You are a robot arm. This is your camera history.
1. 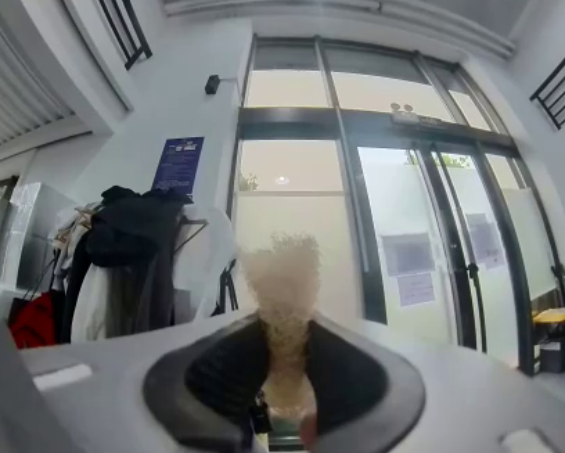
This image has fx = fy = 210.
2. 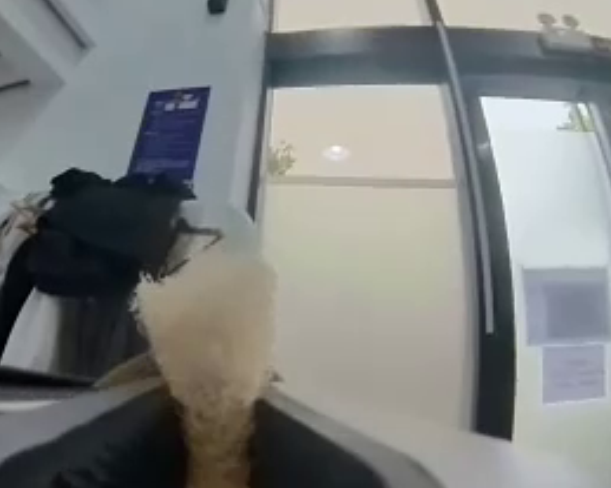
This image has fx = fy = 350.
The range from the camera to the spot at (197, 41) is 1.46 m.
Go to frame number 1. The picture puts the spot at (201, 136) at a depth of 1.36 m.
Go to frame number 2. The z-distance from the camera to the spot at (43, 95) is 1.49 m.
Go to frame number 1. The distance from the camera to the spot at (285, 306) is 0.09 m.
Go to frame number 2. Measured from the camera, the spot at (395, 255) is 1.49 m away.
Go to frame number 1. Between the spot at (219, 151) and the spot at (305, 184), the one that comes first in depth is the spot at (219, 151).
